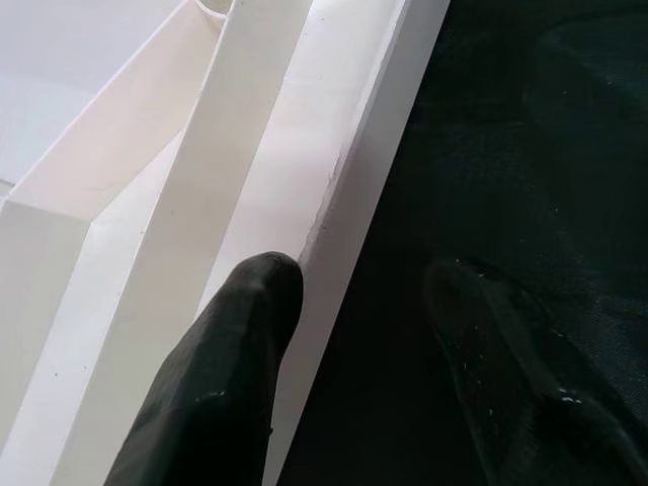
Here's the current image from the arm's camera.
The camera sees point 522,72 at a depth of 5in.
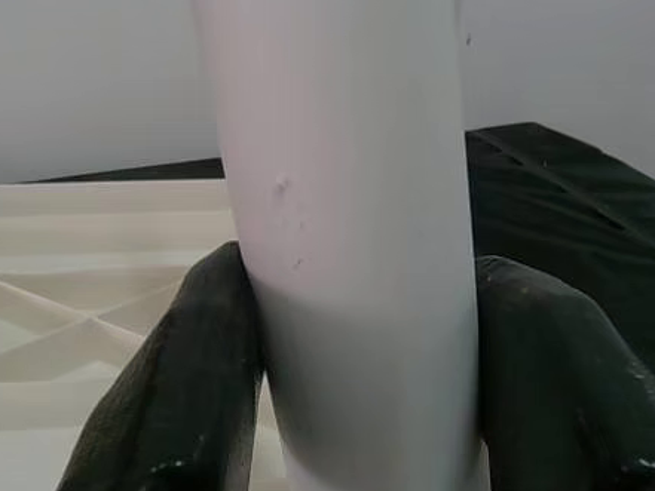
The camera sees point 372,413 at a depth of 3in.
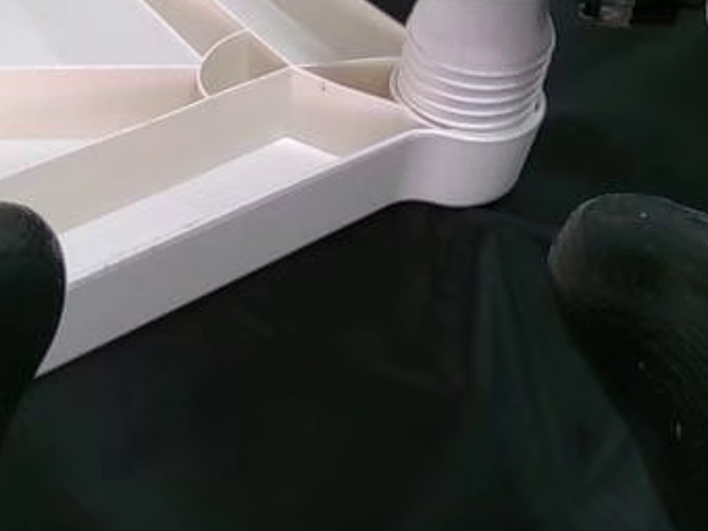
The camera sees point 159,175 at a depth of 10in.
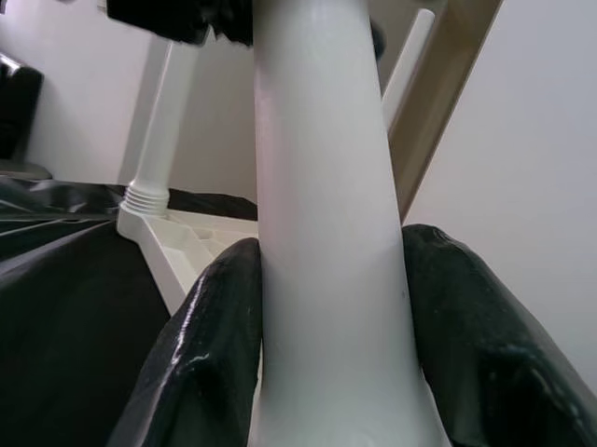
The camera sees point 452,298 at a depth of 3in.
